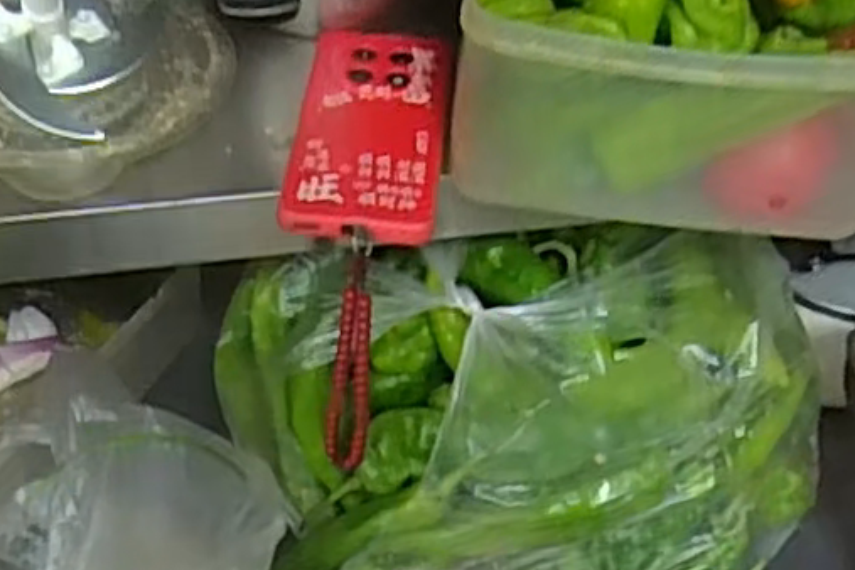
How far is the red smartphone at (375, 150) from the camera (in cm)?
56.3
